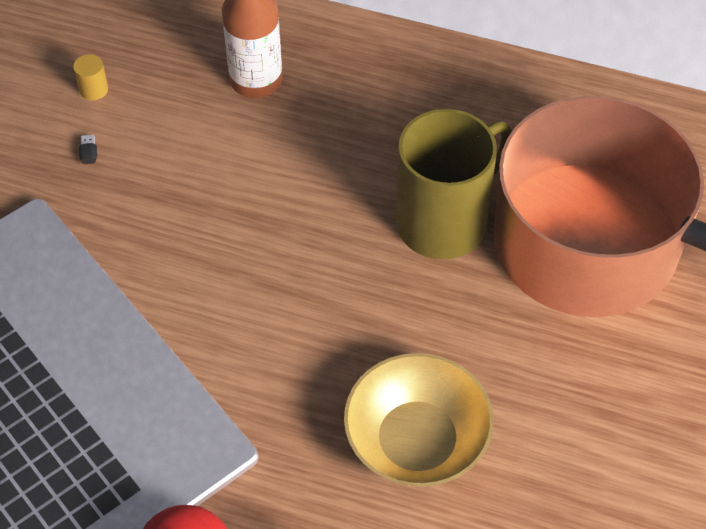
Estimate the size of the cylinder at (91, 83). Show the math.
True size ≈ 4.2 cm
Endpoints: (86, 55), (95, 99)
Apparent size = √((95 − 86)² + (99 − 55)²) = 45 px
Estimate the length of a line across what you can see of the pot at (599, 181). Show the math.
True size ≈ 19.2 cm
Endpoints: (599, 96), (599, 316)
Apparent size = 316 − 96 = 220 px
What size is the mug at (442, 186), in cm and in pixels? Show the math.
True size ≈ 13.3 cm
Endpoints: (424, 255), (462, 111)
Apparent size = √((462 − 424)² + (255 − 111)²) = 149 px
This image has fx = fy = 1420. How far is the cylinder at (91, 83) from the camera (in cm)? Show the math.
Distance from the camera = focal length × true size / apparent size = 1420 × 4.2 / 45 = 132.5 cm
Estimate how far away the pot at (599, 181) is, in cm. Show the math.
Distance from the camera = focal length × true size / apparent size = 1420 × 19.2 / 220 = 123.9 cm
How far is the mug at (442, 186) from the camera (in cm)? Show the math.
Distance from the camera = focal length × true size / apparent size = 1420 × 13.3 / 149 = 126.8 cm
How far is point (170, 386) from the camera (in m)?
1.168
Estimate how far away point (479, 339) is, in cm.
120.7
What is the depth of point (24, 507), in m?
1.108
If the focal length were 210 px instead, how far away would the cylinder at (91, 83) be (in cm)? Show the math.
Distance from the camera = focal length × true size / apparent size = 210 × 4.2 / 45 = 19.6 cm
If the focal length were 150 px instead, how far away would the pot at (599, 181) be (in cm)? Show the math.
Distance from the camera = focal length × true size / apparent size = 150 × 19.2 / 220 = 13.1 cm
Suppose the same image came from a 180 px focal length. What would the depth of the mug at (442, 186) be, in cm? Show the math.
Distance from the camera = focal length × true size / apparent size = 180 × 13.3 / 149 = 16.1 cm
